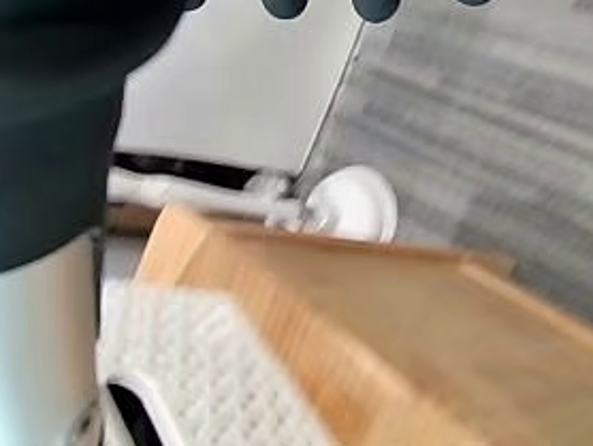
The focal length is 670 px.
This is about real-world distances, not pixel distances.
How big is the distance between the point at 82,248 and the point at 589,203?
2.280 feet

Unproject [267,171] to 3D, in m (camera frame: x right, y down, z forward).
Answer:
(-0.038, -0.070, 0.901)

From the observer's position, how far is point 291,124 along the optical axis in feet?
2.921

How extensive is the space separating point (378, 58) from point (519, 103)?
8.48 inches

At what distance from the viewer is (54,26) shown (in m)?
0.057

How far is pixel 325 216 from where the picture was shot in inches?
34.06

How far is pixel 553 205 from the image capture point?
0.715 m

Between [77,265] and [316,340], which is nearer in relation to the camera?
[77,265]

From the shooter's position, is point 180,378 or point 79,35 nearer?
point 79,35

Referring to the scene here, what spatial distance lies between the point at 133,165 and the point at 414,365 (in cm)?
53.5

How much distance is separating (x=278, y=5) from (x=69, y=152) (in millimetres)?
130

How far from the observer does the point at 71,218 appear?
0.072 meters

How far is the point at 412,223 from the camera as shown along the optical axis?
0.831 meters

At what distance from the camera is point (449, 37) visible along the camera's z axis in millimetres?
818

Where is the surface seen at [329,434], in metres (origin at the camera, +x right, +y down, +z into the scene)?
(0.014, 0.089, 0.296)

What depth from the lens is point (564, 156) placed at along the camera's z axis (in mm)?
710

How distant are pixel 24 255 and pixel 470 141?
762 millimetres

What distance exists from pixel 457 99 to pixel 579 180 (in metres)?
0.180

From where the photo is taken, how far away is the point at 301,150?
0.919 meters

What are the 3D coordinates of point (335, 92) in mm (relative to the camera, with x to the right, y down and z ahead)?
(54, -180, 914)
